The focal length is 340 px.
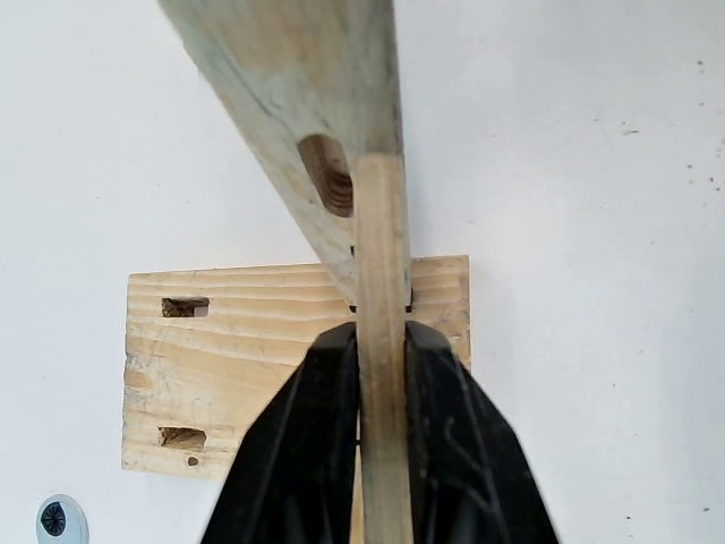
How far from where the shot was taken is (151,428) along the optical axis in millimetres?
177

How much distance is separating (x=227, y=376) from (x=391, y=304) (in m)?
0.119

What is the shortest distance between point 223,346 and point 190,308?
0.031 m

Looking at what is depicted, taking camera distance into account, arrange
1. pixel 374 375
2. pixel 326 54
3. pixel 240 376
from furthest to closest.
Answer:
1. pixel 240 376
2. pixel 374 375
3. pixel 326 54

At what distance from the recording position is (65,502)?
10.73 inches

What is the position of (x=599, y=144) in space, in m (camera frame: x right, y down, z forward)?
(0.123, -0.083, 0.186)

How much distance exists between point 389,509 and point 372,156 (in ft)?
0.276

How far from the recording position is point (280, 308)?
6.14 inches

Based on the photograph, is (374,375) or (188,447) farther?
(188,447)

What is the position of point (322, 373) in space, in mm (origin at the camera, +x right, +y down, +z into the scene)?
(-11, 16, 72)

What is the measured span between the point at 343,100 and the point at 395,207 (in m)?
0.025

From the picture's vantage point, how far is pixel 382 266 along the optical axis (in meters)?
0.079

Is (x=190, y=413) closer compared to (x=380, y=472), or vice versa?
(x=380, y=472)

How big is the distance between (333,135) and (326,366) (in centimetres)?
4.7

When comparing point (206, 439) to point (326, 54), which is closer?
point (326, 54)

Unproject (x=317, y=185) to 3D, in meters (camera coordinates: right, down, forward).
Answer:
(-0.013, -0.026, 0.078)

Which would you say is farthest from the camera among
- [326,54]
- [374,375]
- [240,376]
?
[240,376]

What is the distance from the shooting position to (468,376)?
6.9 cm

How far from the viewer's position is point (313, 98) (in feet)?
0.199

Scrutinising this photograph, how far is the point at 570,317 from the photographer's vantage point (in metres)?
0.185

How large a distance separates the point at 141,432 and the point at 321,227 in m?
0.163

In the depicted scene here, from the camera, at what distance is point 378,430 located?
0.081 metres

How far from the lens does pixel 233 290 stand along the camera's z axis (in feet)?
0.556
